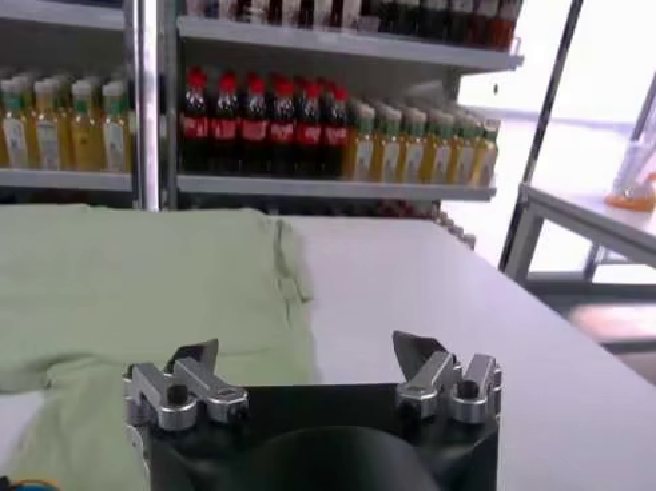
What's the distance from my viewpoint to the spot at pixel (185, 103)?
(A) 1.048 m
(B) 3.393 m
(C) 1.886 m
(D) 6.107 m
A
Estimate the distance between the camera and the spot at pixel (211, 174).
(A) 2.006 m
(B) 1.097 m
B
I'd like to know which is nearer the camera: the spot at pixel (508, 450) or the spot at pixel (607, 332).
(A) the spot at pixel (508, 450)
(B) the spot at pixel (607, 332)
A
